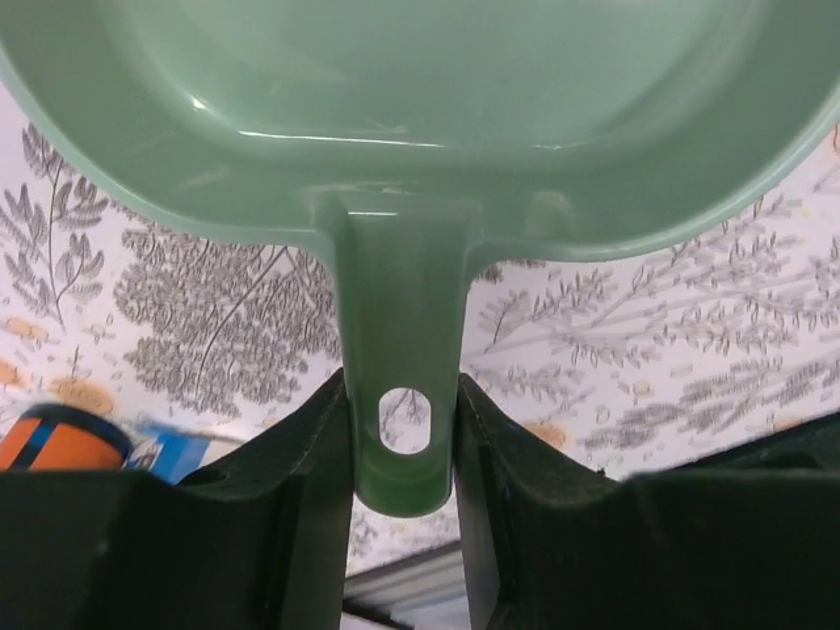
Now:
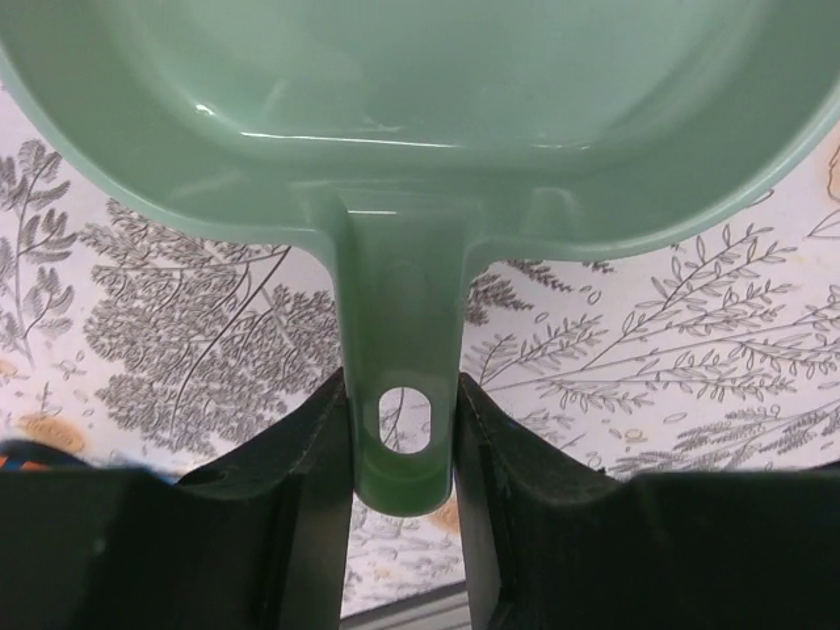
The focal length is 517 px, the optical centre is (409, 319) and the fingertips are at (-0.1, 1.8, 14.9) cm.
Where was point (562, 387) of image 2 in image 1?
[573, 344]
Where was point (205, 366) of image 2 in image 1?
[230, 328]
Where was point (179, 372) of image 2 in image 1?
[204, 333]
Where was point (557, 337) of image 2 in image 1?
[569, 294]
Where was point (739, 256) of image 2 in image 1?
[746, 213]
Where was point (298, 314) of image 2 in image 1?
[320, 275]
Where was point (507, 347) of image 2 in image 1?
[520, 304]
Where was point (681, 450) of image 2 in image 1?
[687, 404]
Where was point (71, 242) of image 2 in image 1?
[102, 207]
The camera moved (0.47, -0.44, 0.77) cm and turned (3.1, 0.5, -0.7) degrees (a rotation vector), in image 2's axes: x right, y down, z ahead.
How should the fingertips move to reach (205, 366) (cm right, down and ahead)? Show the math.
Match in image 1: (230, 328)
Lens distortion: small
Without the rotation = (230, 328) rotated by (-3.1, -0.5, 0.7) degrees = (224, 354)
Parallax in x = 224 - 205 = 19 px
Pixels from centre = 224 - 409 = -185 px
Depth = (focal length * move right - pixels from centre * move ahead) / parallax = (517 * 0.47 - (-185) * 0.77) / 19 = (242.99 - (-142.45)) / 19 = 385.44 / 19 = 20.3 cm
Right of the camera = (x - centre x) * depth / focal length = (205 - 409) * 20.3 / 517 = -8.0 cm
Down from the camera = (y - centre y) * depth / focal length = (366 - 319) * 20.3 / 517 = 1.8 cm
Offset = (right, down, depth) - fingertips = (-8.0, 1.8, 20.3) - (-0.1, 1.8, 14.9) = (-7.9, 0.0, 5.4) cm
Between the fingers? no
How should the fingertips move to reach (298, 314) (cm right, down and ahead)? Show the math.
Match in image 1: (320, 275)
Lens distortion: small
Without the rotation = (320, 275) rotated by (-3.1, -0.5, 0.7) degrees = (316, 302)
Parallax in x = 316 - 298 = 18 px
Pixels from centre = 316 - 409 = -93 px
Depth = (focal length * move right - pixels from centre * move ahead) / parallax = (517 * 0.47 - (-93) * 0.77) / 18 = (242.99 - (-71.61)) / 18 = 314.6 / 18 = 17.5 cm
Right of the camera = (x - centre x) * depth / focal length = (298 - 409) * 17.5 / 517 = -3.8 cm
Down from the camera = (y - centre y) * depth / focal length = (314 - 319) * 17.5 / 517 = -0.2 cm
Offset = (right, down, depth) - fingertips = (-3.8, -0.2, 17.5) - (-0.1, 1.8, 14.9) = (-3.7, -2.0, 2.6) cm
Between the fingers? no
